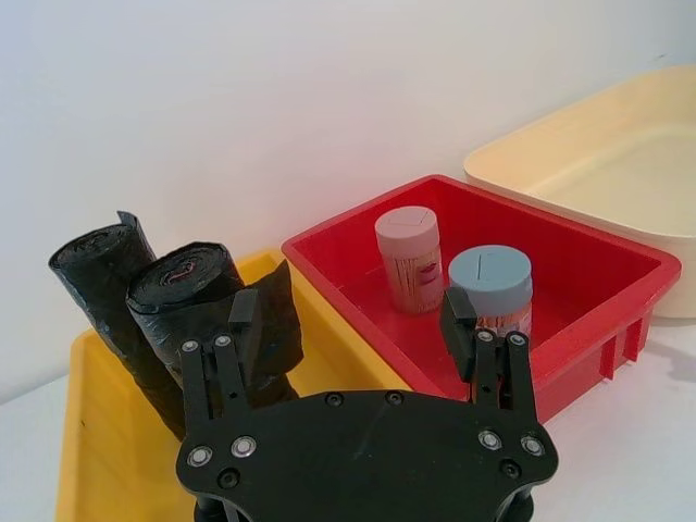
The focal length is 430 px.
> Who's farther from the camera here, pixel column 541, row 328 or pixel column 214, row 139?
Pixel column 214, row 139.
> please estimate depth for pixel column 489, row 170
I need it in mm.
About 454 mm.
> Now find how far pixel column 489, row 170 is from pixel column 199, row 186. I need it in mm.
About 300 mm.
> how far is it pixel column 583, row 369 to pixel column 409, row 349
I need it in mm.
About 125 mm.
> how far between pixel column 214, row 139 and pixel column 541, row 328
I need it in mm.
About 336 mm.
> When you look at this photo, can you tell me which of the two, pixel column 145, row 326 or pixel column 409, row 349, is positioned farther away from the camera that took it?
Pixel column 409, row 349.
